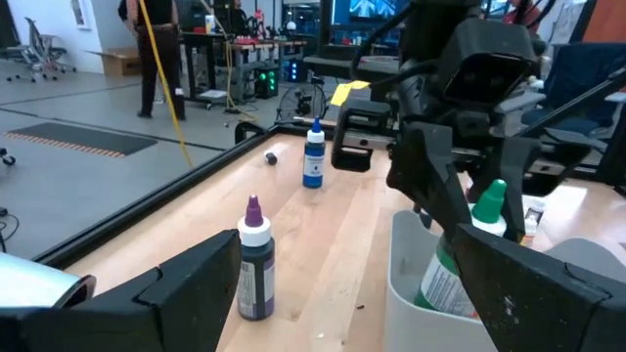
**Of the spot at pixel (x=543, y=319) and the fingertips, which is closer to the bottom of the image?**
The spot at pixel (x=543, y=319).

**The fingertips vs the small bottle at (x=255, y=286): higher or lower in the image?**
Higher.

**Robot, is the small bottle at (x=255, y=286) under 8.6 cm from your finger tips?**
No.

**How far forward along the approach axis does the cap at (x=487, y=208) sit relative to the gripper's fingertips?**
6.6 cm.

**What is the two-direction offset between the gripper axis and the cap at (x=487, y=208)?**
8.7 cm to the right and 2.2 cm down.

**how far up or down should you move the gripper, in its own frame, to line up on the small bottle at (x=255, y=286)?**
11.7 cm down.

